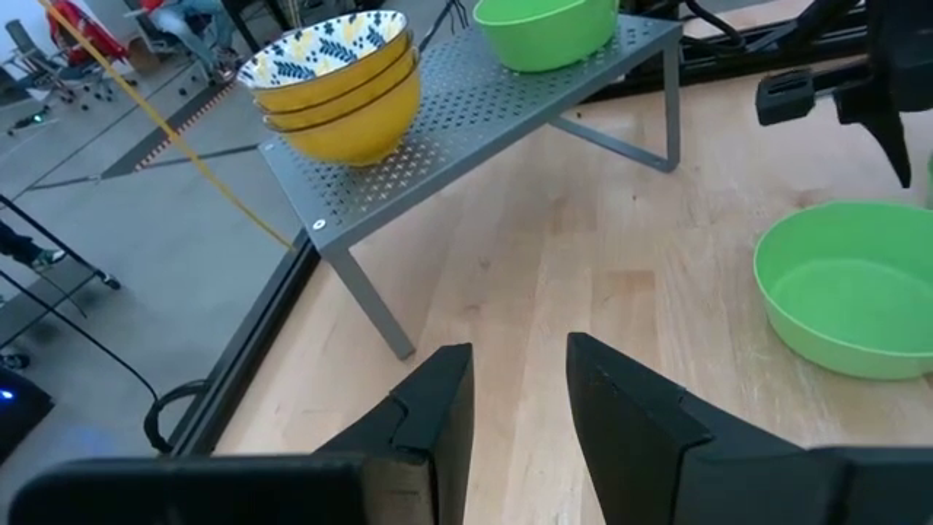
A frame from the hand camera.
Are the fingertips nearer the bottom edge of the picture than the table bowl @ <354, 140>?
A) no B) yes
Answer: B
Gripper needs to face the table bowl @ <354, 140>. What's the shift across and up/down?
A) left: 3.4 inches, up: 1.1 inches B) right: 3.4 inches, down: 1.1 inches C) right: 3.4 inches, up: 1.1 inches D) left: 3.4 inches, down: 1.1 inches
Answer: A
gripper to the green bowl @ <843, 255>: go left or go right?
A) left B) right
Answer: B
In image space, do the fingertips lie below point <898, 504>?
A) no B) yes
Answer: A
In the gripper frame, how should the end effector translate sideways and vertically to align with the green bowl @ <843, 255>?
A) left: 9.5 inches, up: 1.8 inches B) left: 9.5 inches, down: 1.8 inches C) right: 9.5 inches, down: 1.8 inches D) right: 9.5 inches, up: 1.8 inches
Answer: C
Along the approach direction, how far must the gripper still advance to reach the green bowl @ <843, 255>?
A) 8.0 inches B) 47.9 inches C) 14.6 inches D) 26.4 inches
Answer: A
